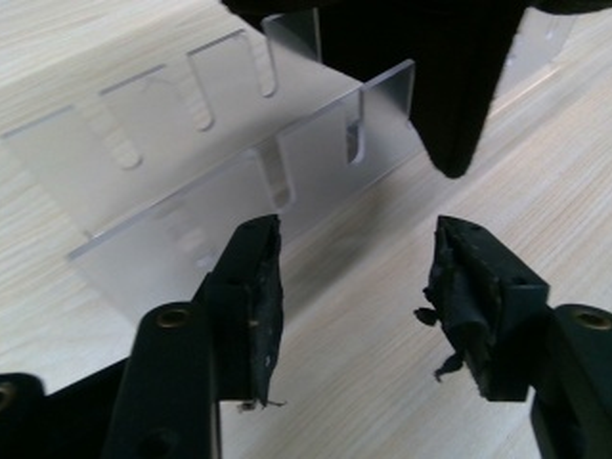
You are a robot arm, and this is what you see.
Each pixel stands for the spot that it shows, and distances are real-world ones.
Can you measure the spot at (262, 65) to the spot at (547, 433)? Roughly is fine. Answer: Estimated: 19 centimetres.
How far would I have to move to get from the spot at (440, 232) to the spot at (364, 270) in a straight line? Roughly is fine. Answer: About 8 centimetres.
How far are the spot at (12, 218) and the spot at (238, 320) from each other? Roughly is fine. Answer: Around 20 centimetres, point to point.
Tell me the distance from the viewpoint to the spot at (238, 320). Roughly is fine. Answer: The spot at (238, 320) sits about 8 centimetres away.
How far is the spot at (186, 280) from where the picture was taken? Roughly is fine. Answer: 15 centimetres from the camera.
The spot at (12, 218) vs the spot at (547, 433): is the first one farther from the camera? Answer: Yes.
Depth to the spot at (262, 65), please. Roughly is fine. Answer: About 21 centimetres from the camera.
How far away from the viewer does the spot at (440, 232) sit? Roughly is fine. Answer: Depth: 11 centimetres.
